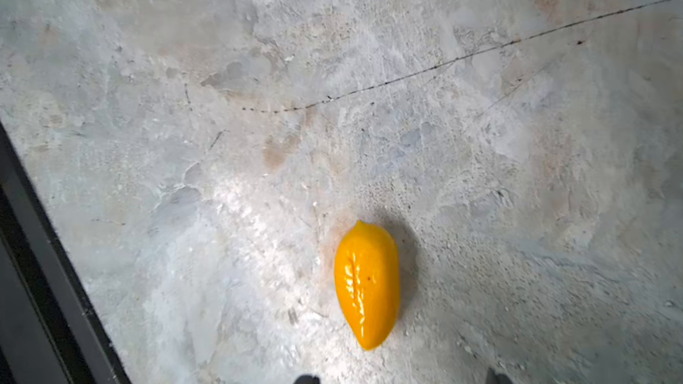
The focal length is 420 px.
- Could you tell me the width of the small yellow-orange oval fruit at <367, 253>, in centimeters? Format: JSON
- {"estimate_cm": 2.2}
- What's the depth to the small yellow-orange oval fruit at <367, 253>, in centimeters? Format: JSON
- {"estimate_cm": 14.4}
